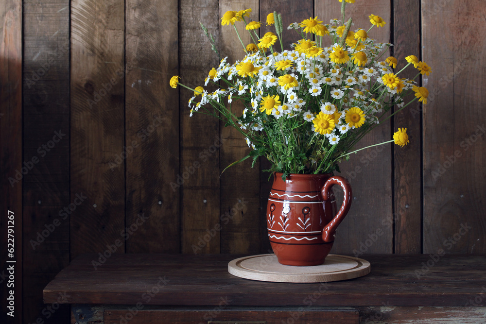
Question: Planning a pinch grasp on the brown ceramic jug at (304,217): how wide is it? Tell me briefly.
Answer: 12.4cm wide.

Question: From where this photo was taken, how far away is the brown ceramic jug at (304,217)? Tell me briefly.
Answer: Its depth is about 102.1cm.

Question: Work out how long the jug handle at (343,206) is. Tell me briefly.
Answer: Somewhere around 10.9cm.

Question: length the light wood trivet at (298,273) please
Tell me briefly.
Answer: Looks like 24.1cm.

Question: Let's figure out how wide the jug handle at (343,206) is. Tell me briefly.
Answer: Approximately 4.4cm.

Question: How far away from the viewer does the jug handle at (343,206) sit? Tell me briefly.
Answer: I'd estimate 100.9cm.

